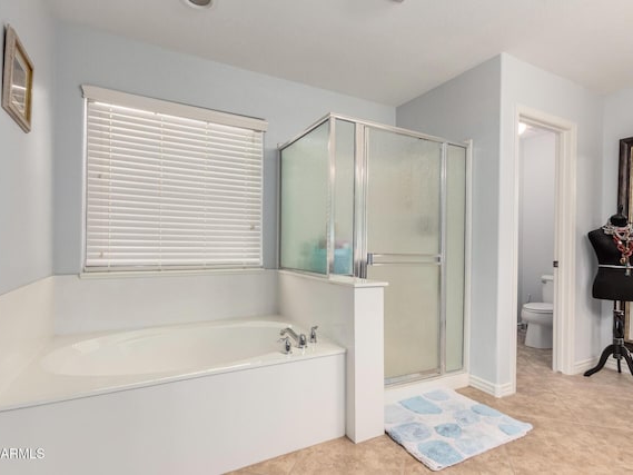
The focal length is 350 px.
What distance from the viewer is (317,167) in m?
2.31

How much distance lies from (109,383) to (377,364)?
1282mm

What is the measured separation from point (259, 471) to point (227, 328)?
1008 millimetres

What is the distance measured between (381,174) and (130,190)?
169cm

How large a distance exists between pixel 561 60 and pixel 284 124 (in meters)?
2.11

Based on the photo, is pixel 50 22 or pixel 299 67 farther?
pixel 299 67

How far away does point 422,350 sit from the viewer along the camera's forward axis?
2.47 meters

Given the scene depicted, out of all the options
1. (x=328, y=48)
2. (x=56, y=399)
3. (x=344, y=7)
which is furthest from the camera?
(x=328, y=48)

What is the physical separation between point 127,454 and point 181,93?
7.24 feet

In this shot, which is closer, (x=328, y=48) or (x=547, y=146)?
(x=328, y=48)

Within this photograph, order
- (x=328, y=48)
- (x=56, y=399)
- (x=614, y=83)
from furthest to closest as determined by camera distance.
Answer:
(x=614, y=83)
(x=328, y=48)
(x=56, y=399)

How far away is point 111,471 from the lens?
1.39 metres

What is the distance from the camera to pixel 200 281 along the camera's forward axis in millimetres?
2564

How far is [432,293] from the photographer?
2515 mm

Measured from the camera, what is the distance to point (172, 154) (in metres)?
2.49

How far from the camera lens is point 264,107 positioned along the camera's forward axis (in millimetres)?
2801

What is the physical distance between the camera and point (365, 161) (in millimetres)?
2271

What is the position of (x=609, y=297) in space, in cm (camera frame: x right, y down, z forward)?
(225, 46, 263)

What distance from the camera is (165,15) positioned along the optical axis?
208 centimetres

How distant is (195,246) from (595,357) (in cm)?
353

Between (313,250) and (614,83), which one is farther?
(614,83)

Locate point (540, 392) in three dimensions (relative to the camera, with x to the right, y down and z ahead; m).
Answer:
(1.60, 1.11, 2.46)

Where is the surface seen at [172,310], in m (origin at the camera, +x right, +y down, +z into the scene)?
(-1.01, 0.52, 2.47)
